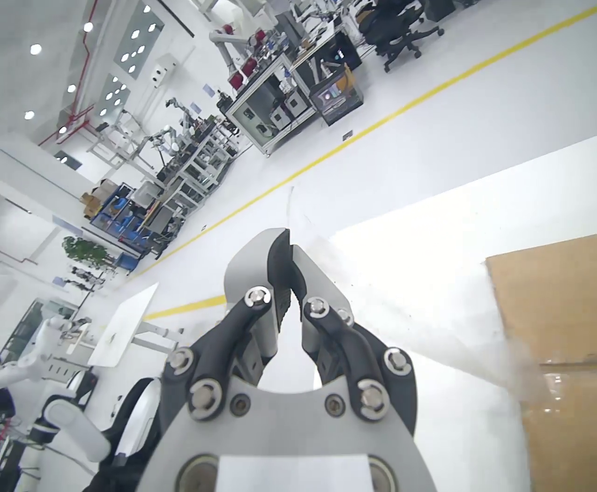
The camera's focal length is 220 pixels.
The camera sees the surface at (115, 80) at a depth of 5.87 m.
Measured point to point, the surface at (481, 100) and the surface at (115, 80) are 8.57 m apart.
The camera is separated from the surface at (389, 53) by 2.42 m.
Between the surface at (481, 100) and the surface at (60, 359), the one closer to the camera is the surface at (481, 100).
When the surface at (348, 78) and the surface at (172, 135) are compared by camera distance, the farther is the surface at (172, 135).
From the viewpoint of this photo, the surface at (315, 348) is 0.09 m away.
